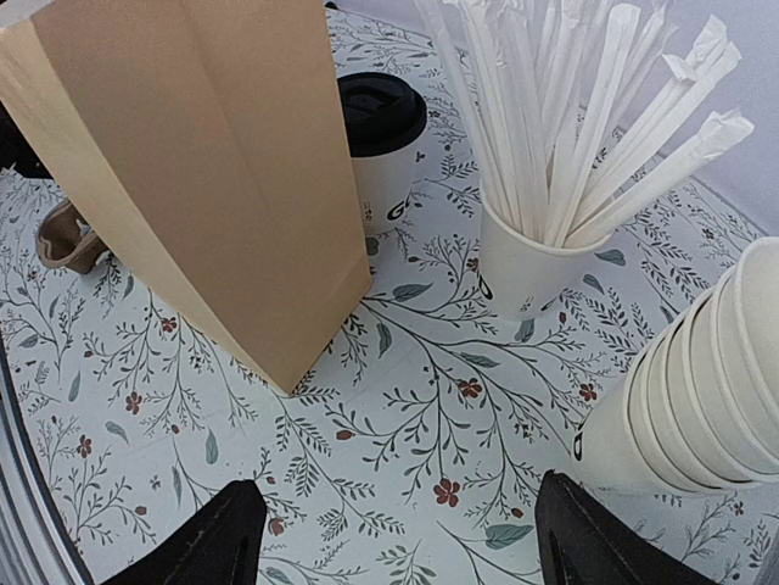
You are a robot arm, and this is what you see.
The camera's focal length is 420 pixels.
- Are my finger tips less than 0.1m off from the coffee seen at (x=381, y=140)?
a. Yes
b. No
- b. No
